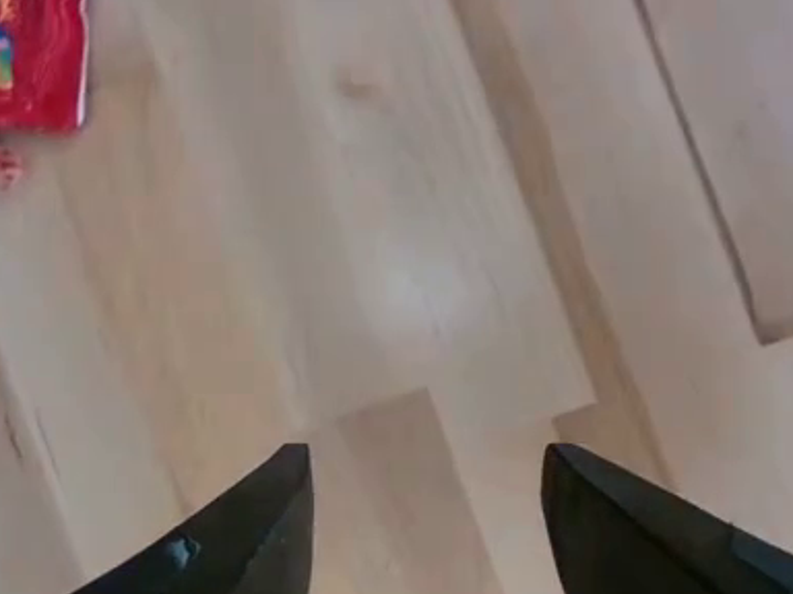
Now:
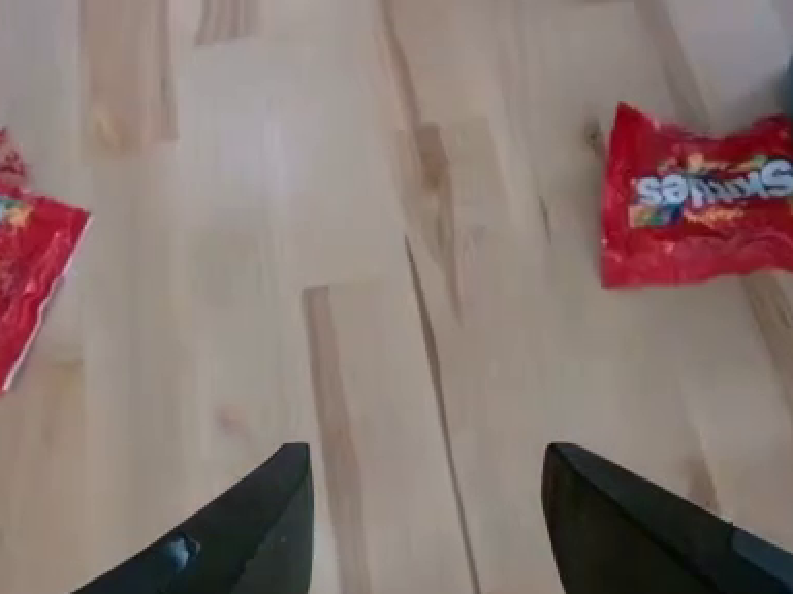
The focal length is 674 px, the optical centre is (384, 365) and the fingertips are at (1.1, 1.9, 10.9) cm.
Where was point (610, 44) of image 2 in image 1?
out of view
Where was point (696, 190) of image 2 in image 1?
out of view
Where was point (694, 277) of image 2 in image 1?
out of view
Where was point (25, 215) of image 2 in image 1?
out of view
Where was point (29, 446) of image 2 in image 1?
[133, 181]
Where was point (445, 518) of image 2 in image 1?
[663, 141]
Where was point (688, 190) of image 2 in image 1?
out of view
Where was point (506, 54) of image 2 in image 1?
out of view
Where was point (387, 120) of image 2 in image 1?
out of view
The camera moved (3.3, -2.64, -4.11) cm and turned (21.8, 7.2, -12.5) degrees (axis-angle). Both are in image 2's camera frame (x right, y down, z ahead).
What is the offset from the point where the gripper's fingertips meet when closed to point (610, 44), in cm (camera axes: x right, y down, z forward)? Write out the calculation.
Same point in image 1: out of view, so can't triangulate
Estimated depth ≈ 28.8 cm
Right of the camera ≈ 9.8 cm
Down from the camera ≈ -13.9 cm
From the fingertips = (right, down, depth) - fingertips = (9.8, -13.9, 28.8) - (1.1, 1.9, 10.9) = (8.7, -15.8, 17.9) cm
Between the fingers? no
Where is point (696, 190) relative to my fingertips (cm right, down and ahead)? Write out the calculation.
Same point in image 1: out of view, so can't triangulate
Estimated depth ≈ 25.2 cm
Right of the camera = (x - centre x) × depth / focal length = (696 - 384) × 25.2 / 674 = 11.7 cm
Down from the camera = (y - centre y) × depth / focal length = (190 - 365) × 25.2 / 674 = -6.5 cm
From the fingertips = (right, down, depth) - fingertips = (11.7, -6.5, 25.2) - (1.1, 1.9, 10.9) = (10.6, -8.4, 14.3) cm
Between the fingers? no
